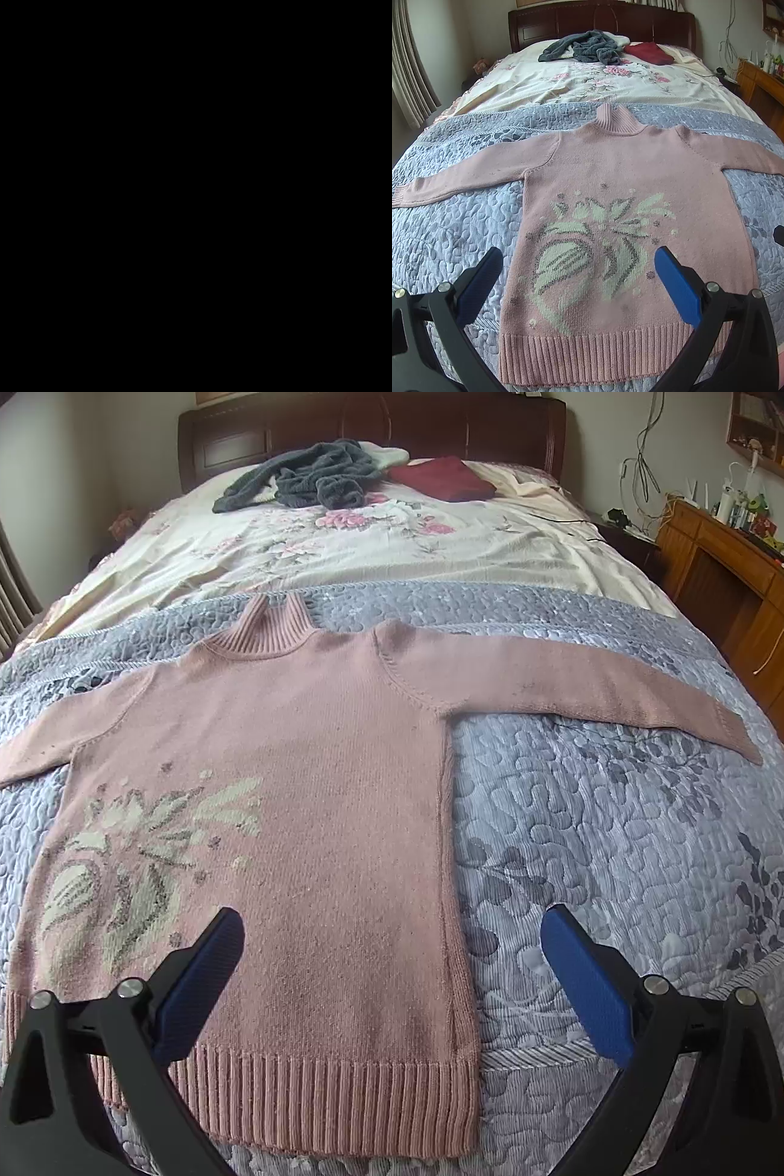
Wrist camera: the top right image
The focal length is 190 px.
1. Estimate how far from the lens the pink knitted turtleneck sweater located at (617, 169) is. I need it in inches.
15.5
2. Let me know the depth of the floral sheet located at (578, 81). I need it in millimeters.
737
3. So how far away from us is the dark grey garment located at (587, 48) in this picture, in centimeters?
91.7
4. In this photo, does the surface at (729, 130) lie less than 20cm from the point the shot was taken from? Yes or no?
no
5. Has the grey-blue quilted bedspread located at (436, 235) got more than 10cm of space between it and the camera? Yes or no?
yes
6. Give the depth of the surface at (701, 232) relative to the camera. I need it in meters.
0.276
